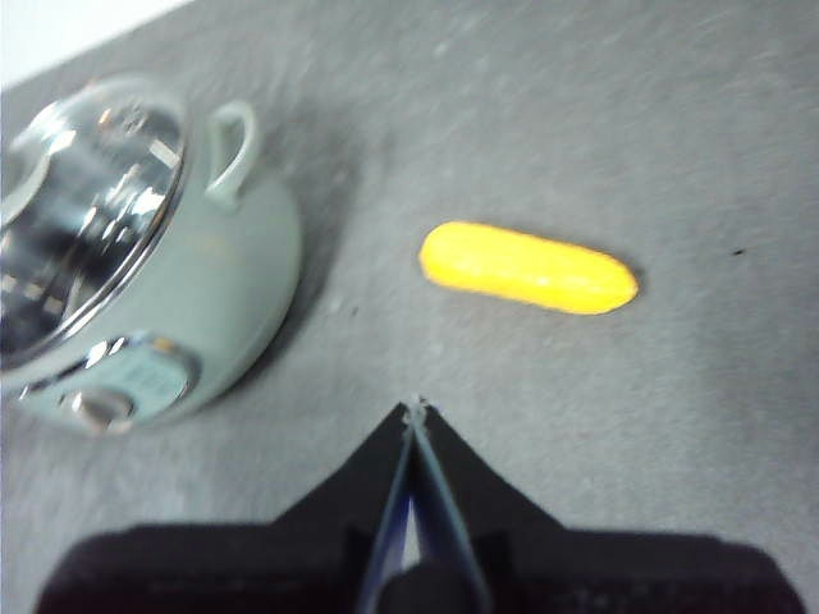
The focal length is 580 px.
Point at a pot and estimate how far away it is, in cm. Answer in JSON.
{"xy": [204, 307], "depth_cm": 36.3}
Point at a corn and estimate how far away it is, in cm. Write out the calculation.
Pixel: (527, 269)
Edge pixels: (421, 246), (638, 292)
Size in pixels = √((638 − 421)² + (292 − 246)²) = 222 px
Physical size ≈ 13.4 cm
Depth = focal length × physical size ÷ size in pixels = 580 × 13.4 ÷ 222 = 35.0 cm
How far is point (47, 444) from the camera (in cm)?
50.0
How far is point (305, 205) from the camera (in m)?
0.491
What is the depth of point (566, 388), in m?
0.333
